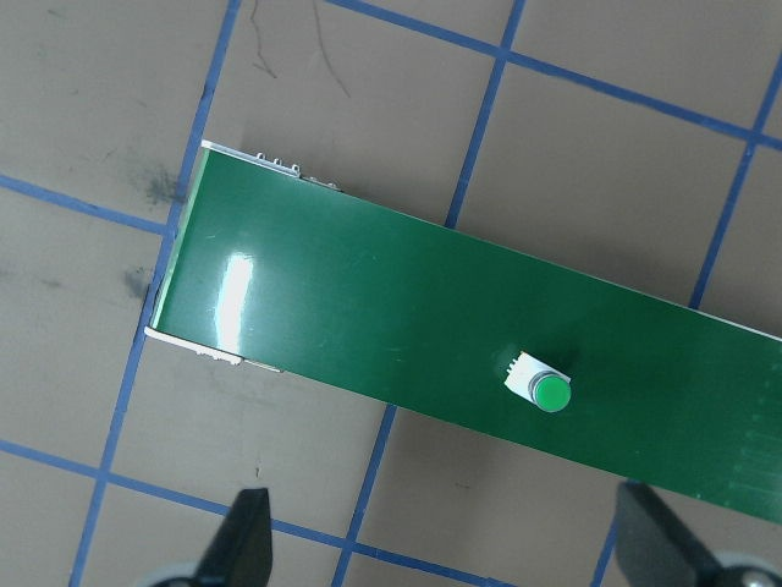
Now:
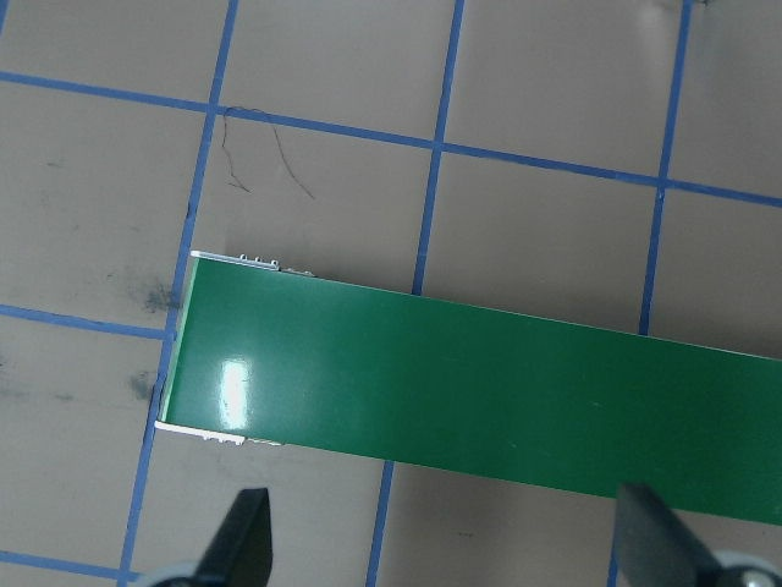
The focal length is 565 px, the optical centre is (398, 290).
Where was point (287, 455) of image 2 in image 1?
[286, 379]
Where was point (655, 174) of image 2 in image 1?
[749, 126]
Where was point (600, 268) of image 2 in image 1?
[662, 226]
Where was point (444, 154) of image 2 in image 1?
[508, 65]
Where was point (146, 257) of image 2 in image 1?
[151, 139]
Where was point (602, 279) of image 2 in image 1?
[662, 239]
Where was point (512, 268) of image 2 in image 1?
[563, 211]
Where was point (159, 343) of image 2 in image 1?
[159, 238]
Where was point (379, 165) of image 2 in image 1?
[430, 68]
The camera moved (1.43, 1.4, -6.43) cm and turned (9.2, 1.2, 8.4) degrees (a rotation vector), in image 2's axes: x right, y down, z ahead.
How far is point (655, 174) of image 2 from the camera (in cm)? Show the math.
Match in image 1: (749, 126)
Lens distortion: small
With the camera's turn undone = (749, 126) rotated by (-9.2, -1.2, -8.4) degrees = (700, 176)
Parallax in x = 700 - 655 = 45 px
Pixels from centre = 700 - 398 = 302 px
Depth = (focal length * move right - pixels from centre * move ahead) / parallax = (565 * 1.43 - 302 * (-6.43)) / 45 = (807.95 - (-1941.86)) / 45 = 2749.81 / 45 = 61.1 cm
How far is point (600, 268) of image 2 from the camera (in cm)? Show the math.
Match in image 1: (662, 226)
Lens distortion: small
With the camera's turn undone = (662, 226) rotated by (-9.2, -1.2, -8.4) degrees = (640, 281)
Parallax in x = 640 - 600 = 40 px
Pixels from centre = 640 - 398 = 242 px
Depth = (focal length * move right - pixels from centre * move ahead) / parallax = (565 * 1.43 - 242 * (-6.43)) / 40 = (807.95 - (-1556.06)) / 40 = 2364.01 / 40 = 59.1 cm
